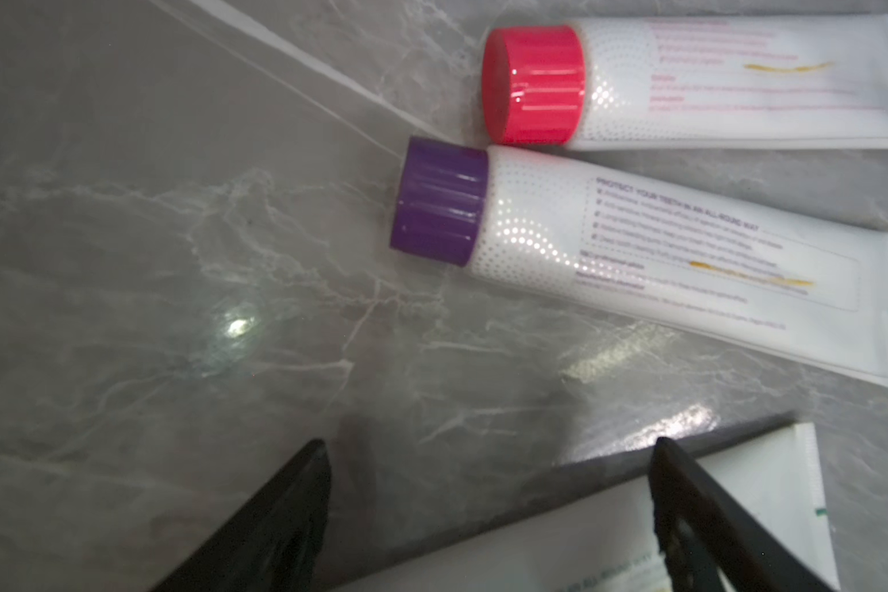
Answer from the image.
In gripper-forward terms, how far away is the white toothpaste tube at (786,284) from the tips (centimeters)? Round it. 3 centimeters.
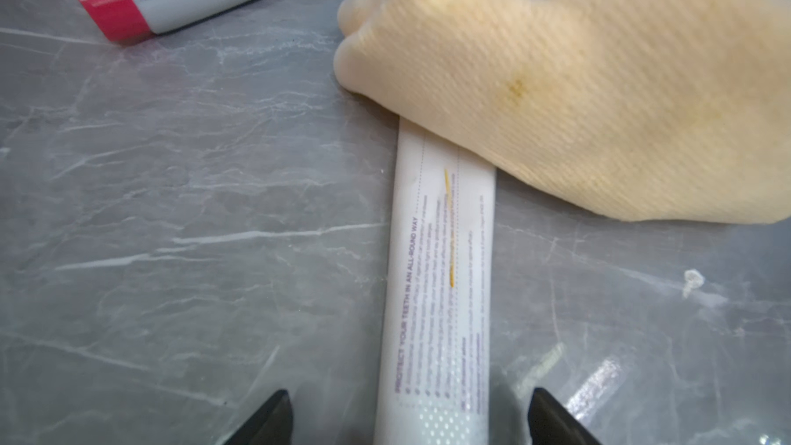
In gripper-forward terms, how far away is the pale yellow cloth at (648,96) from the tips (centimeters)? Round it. 3 centimeters.
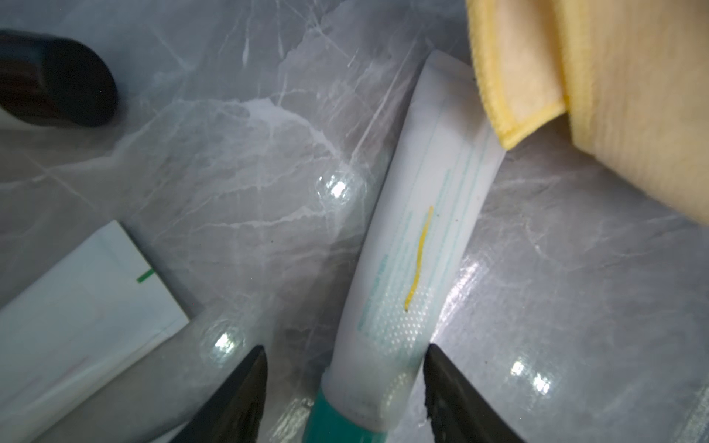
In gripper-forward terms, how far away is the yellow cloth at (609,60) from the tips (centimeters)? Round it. 2 centimeters.
